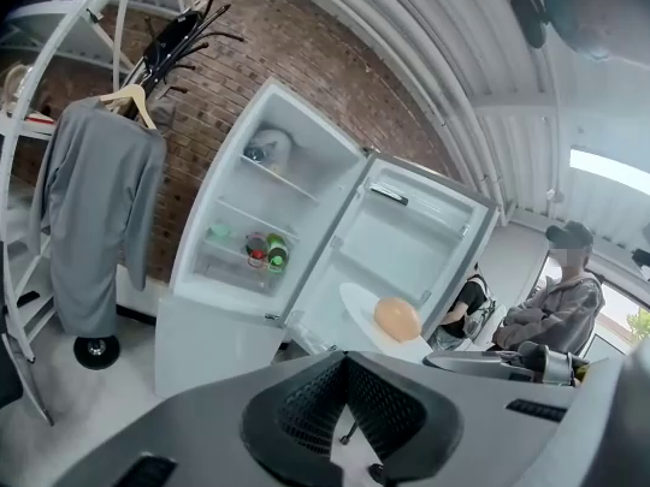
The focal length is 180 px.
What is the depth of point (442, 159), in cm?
161.3
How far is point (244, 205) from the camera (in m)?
0.874
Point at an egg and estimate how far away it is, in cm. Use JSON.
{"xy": [396, 318], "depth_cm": 18.4}
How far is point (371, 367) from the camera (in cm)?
8.5
